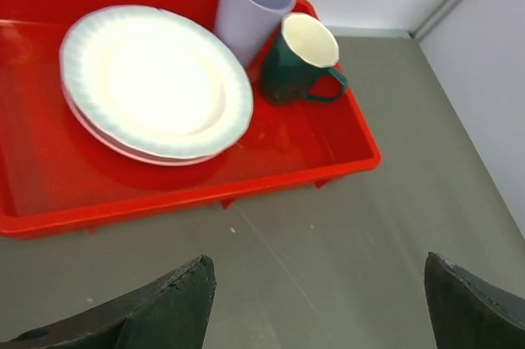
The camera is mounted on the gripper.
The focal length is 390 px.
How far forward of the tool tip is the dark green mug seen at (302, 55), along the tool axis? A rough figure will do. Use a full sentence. Ignoring sideways offset, the dark green mug seen at (302, 55) is ahead of the fingertips along the tool axis by 0.38 metres.
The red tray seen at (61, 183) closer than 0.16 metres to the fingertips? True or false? False.
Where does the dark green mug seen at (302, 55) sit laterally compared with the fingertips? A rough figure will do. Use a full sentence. For the fingers to line up with the dark green mug seen at (302, 55), the hand should shift 0.02 metres to the left.
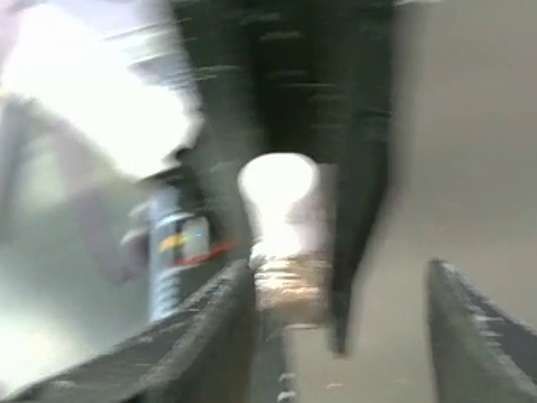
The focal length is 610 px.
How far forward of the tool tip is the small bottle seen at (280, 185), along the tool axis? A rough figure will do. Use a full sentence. Ignoring sideways offset, the small bottle seen at (280, 185) is ahead of the fingertips along the tool axis by 0.03 metres.
